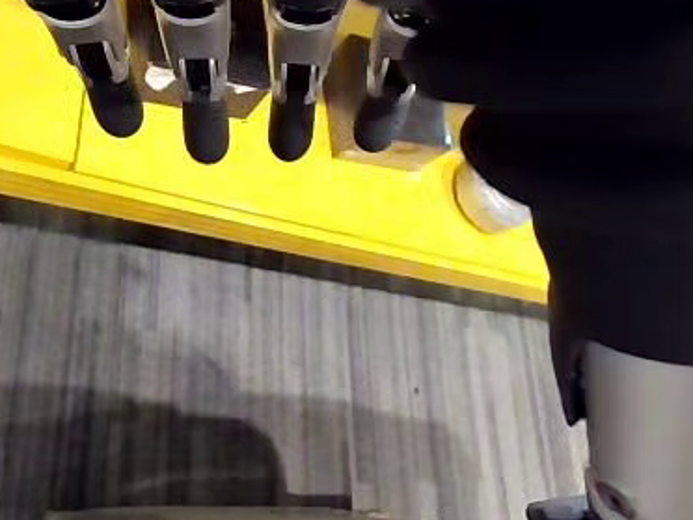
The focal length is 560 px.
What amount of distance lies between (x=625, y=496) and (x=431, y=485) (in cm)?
68.8

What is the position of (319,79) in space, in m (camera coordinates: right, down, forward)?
(-0.009, -0.056, 0.170)

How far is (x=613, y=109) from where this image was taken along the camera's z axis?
0.187 feet

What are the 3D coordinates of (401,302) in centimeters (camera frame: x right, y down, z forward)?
(7.5, 5.9, 78.9)

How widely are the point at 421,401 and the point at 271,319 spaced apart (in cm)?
24.2

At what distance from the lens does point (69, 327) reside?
55.0 centimetres

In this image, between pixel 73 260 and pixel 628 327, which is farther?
pixel 73 260

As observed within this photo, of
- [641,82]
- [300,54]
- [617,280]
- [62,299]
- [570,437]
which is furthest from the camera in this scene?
[570,437]

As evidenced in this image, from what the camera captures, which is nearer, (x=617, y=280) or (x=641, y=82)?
(x=641, y=82)

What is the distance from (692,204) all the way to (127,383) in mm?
585

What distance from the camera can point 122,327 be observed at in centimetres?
57.6

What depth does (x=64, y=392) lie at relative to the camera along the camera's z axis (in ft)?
1.754

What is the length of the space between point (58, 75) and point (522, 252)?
1.688 feet

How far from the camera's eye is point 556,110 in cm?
6.2

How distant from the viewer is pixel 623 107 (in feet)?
0.185

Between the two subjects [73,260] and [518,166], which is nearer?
[518,166]

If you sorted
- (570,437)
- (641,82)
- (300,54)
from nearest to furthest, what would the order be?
(641,82), (300,54), (570,437)

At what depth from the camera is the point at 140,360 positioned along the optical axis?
0.579 m

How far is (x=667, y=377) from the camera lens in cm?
8.2

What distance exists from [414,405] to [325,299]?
18.7cm

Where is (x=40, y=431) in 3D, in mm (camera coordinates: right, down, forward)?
(-285, 159, 518)

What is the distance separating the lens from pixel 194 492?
1.901ft

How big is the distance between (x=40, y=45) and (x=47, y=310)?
26.0 centimetres
